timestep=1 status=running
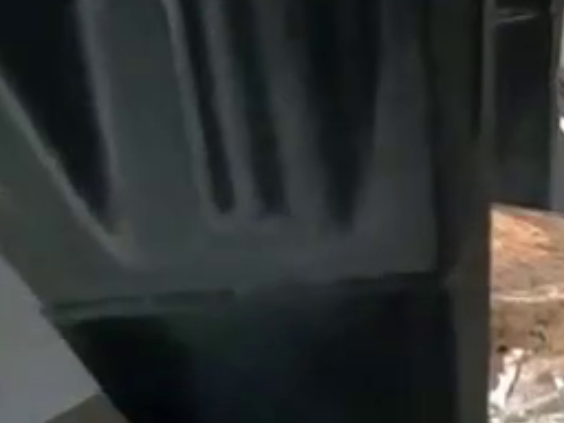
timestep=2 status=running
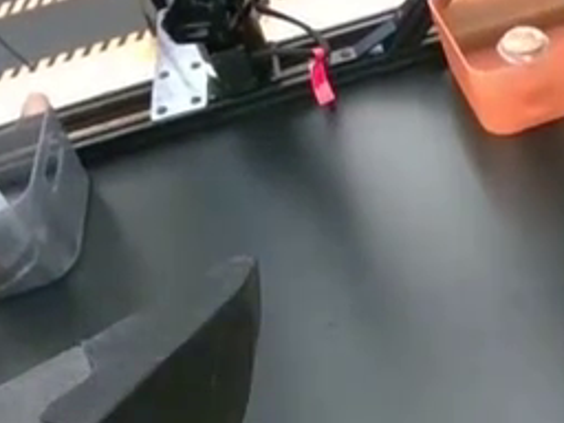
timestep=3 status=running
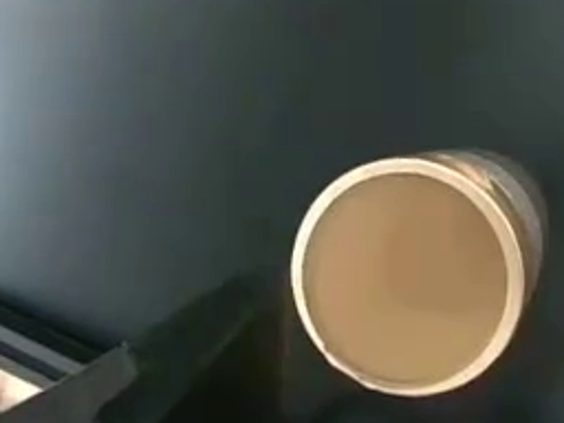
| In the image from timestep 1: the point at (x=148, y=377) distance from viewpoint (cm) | 5.4 |
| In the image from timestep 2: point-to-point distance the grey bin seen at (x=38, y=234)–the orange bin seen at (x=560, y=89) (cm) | 38.1 |
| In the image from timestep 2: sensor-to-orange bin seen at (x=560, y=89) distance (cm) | 48.5 |
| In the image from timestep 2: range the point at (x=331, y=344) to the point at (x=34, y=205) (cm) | 22.6 |
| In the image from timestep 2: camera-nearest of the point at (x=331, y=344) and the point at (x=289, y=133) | point at (x=331, y=344) |
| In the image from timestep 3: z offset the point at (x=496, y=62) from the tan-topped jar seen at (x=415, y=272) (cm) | 8.6 |
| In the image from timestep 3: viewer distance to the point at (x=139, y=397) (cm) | 6.7 |
